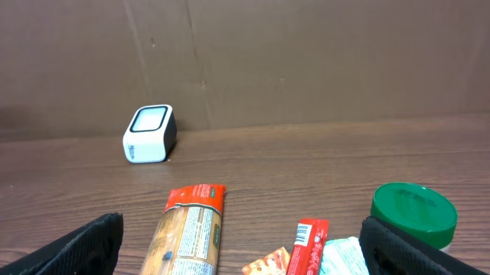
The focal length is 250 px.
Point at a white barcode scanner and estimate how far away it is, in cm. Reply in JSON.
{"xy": [150, 134], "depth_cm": 51.1}
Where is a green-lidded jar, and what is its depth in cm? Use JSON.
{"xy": [414, 211], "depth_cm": 22.1}
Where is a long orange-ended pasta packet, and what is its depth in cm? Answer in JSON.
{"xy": [187, 237], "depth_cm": 28.6}
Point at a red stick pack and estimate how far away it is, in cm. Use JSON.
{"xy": [307, 244], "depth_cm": 25.8}
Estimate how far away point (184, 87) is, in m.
0.62
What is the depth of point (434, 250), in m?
0.07
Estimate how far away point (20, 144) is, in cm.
71.0
